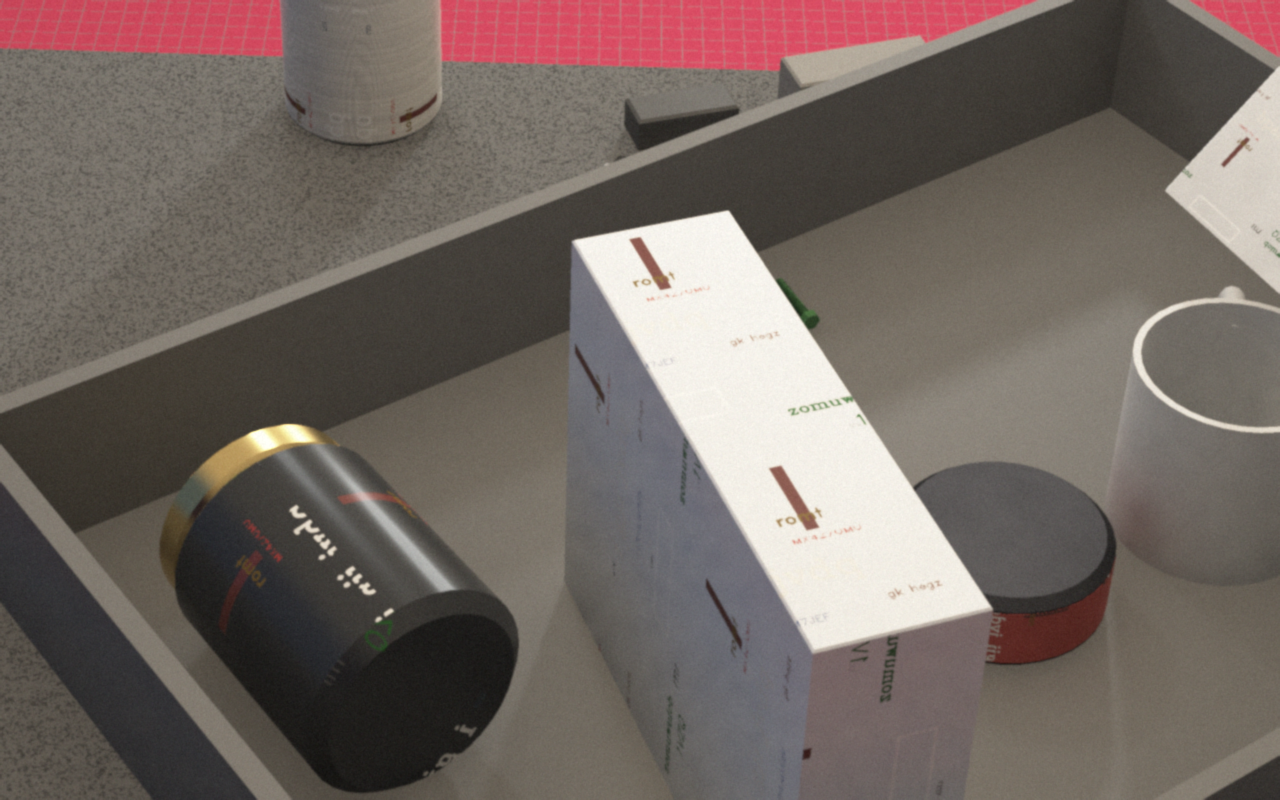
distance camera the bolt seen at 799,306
~1.227 meters
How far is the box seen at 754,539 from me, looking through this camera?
~0.875 meters
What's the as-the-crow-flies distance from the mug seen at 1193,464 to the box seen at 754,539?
~0.266 meters
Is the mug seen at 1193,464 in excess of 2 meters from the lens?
No
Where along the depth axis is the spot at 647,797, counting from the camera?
~1.012 meters
